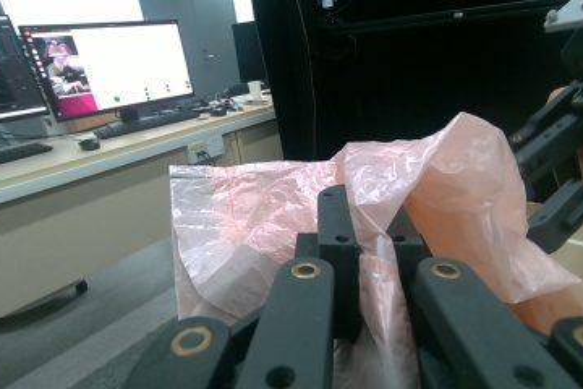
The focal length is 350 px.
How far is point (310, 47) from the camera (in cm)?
139.1
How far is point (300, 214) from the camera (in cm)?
13.7
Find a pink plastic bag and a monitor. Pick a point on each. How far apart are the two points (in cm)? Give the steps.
Pink plastic bag: pixel (243, 206), depth ≈ 15.6 cm
Monitor: pixel (110, 67), depth ≈ 149.3 cm
Offset across the image ≈ 102.3 cm
Depth offset = 149.3 - 15.6 = 133.7 cm
Straight-line distance = √(offset across the image² + depth offset²) = √(102.3² + 133.7²) = 168.3 cm
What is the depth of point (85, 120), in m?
1.583
